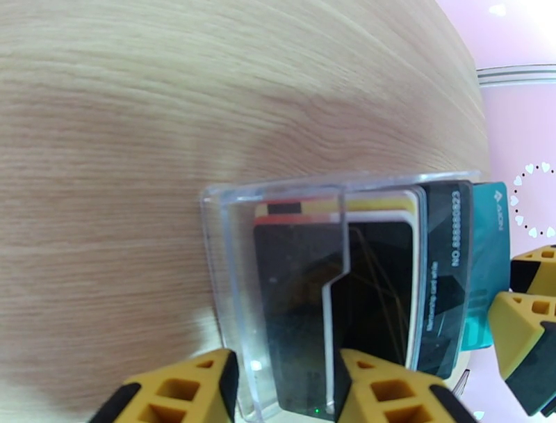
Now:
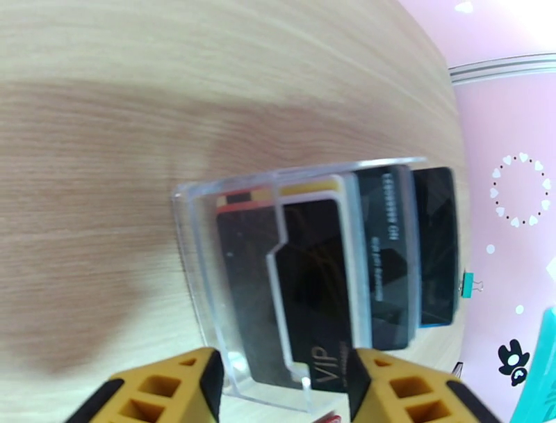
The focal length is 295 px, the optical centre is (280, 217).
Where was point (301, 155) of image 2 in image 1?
[346, 156]
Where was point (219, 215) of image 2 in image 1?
[258, 227]
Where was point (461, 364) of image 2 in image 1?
[468, 371]
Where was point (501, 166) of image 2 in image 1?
[523, 174]
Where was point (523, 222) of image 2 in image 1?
[541, 233]
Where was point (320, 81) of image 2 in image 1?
[365, 74]
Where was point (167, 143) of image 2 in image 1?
[196, 135]
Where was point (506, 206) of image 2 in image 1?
[525, 216]
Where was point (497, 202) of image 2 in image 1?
[516, 210]
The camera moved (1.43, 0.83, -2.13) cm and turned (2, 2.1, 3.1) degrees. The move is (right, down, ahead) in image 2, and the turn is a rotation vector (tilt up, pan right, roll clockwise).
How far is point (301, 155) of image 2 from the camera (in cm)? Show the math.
Same point in image 1: (346, 156)
Lens distortion: small
Without the rotation = (346, 156) rotated by (-2, -2.1, -3.1) degrees = (331, 164)
Parallax in x = 331 - 301 = 30 px
Pixels from centre = 331 - 280 = 51 px
Depth = (focal length * move right - pixels from centre * move ahead) / parallax = (295 * 1.43 - 51 * (-2.13)) / 30 = (421.85 - (-108.63)) / 30 = 530.48 / 30 = 17.7 cm
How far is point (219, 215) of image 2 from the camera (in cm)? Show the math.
Same point in image 1: (258, 227)
Lens distortion: small
Without the rotation = (258, 227) rotated by (-2, -2.1, -3.1) degrees = (248, 239)
Parallax in x = 248 - 219 = 29 px
Pixels from centre = 248 - 280 = -32 px
Depth = (focal length * move right - pixels from centre * move ahead) / parallax = (295 * 1.43 - (-32) * (-2.13)) / 29 = (421.85 - 68.16) / 29 = 353.69 / 29 = 12.2 cm
